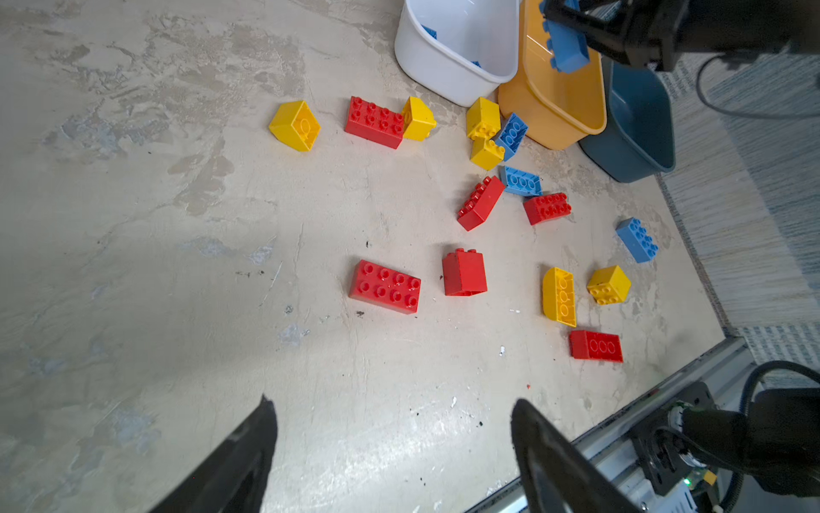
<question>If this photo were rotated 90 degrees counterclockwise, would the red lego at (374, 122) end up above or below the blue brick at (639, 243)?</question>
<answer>Below.</answer>
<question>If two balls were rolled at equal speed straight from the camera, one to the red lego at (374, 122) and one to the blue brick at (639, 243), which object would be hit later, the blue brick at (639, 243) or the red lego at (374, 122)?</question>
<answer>The blue brick.</answer>
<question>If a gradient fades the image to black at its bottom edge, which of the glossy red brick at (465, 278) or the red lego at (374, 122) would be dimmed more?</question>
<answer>The glossy red brick.</answer>
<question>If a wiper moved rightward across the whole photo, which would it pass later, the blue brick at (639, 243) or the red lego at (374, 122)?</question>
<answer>The blue brick.</answer>
